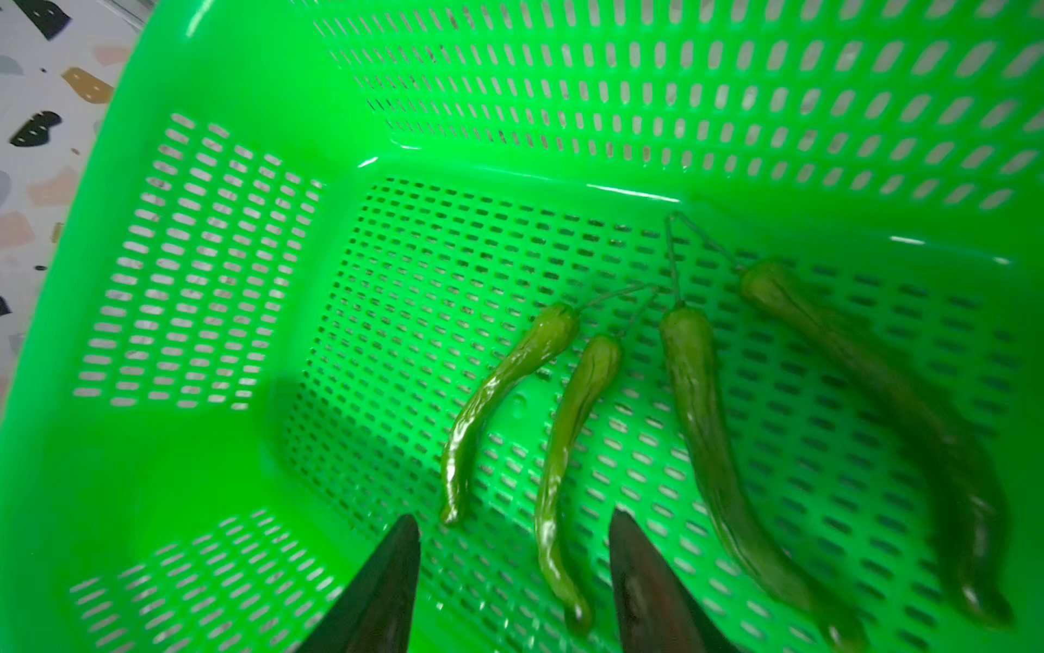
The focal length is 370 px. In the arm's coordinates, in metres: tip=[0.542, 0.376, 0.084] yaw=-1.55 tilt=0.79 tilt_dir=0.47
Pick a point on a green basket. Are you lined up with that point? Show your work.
Green basket: pixel (227, 254)
Where the gripper would land if lowered vertically: (575, 494)
Error right in the image: about -0.169 m
Error up in the image: about 0.104 m
Image right, in the arm's axes = (cos(yaw), sin(yaw)) = (cos(-1.55), sin(-1.55)) = (0.021, -1.000)
Image up, in the arm's axes = (-sin(yaw), cos(yaw)) = (1.000, 0.021)
Move = error right * image right + error up * image up = -0.169 * (0.021, -1.000) + 0.104 * (1.000, 0.021) = (0.100, 0.171) m
New position = tip + move = (0.542, 0.376) + (0.100, 0.171) = (0.642, 0.547) m
Distance to move = sqrt(0.100^2 + 0.171^2) = 0.198 m
Lined up (within 0.02 m)? 0.198 >= 0.02, so no
